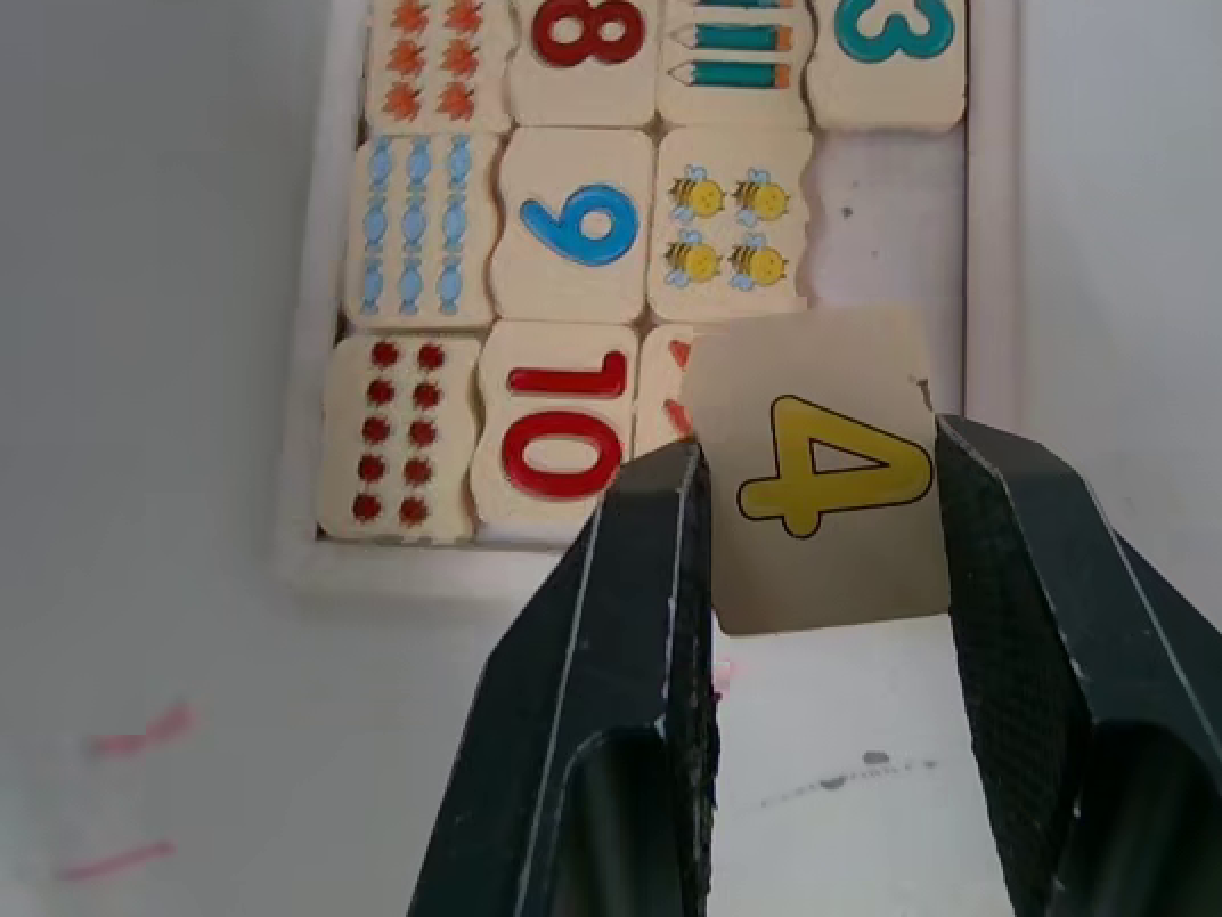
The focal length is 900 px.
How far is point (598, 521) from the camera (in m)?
0.081
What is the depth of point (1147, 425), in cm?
15.6
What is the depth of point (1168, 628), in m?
0.066
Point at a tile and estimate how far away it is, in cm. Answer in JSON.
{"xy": [402, 427], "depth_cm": 15.9}
